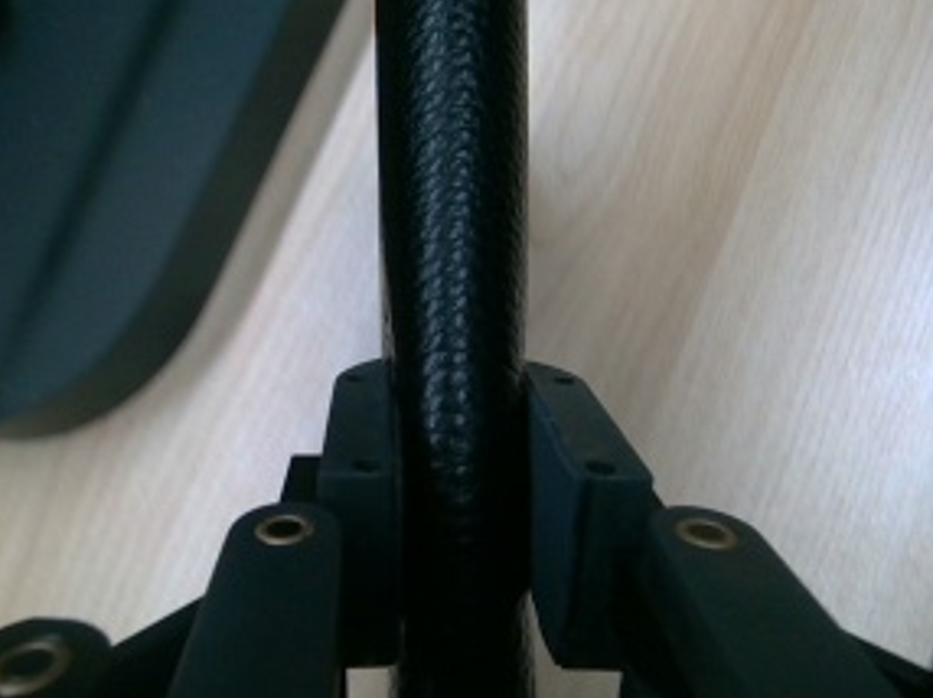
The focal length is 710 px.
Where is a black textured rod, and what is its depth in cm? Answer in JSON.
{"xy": [448, 27], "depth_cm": 9.4}
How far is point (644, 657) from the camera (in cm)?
7.3
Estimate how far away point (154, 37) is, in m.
0.258
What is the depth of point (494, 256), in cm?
9.4
